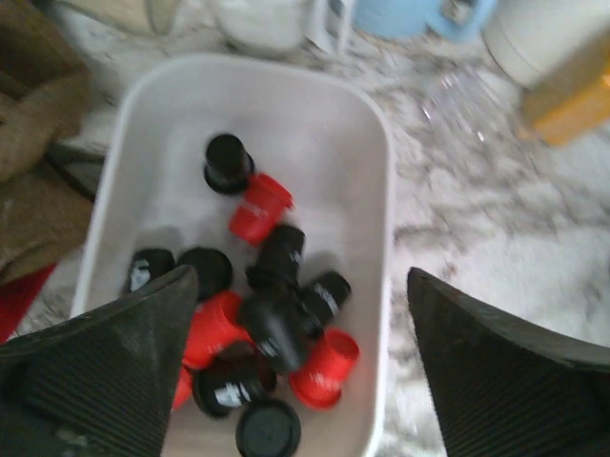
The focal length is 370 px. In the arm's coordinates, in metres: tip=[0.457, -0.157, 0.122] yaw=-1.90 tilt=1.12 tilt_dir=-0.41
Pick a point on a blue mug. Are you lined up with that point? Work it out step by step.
Blue mug: pixel (382, 18)
Where the gripper would land if lowered vertically: (274, 287)
Offset right in the picture ≈ 0.083 m
Offset up in the picture ≈ 0.215 m
Picture right, in the arm's axes = (cos(yaw), sin(yaw)) = (cos(-1.90), sin(-1.90)) = (-0.323, -0.946)
Picture up, in the arm's axes = (-sin(yaw), cos(yaw)) = (0.946, -0.323)
Move = offset right · picture right + offset up · picture up = 0.083 · (-0.323, -0.946) + 0.215 · (0.946, -0.323) = (0.177, -0.148) m
Target = tip + move = (0.457, -0.157) + (0.177, -0.148) = (0.634, -0.305) m
Length of the move = √(0.177² + (-0.148)²) = 0.231 m
Lined up (within 0.02 m)? 0.231 ≥ 0.02, so no
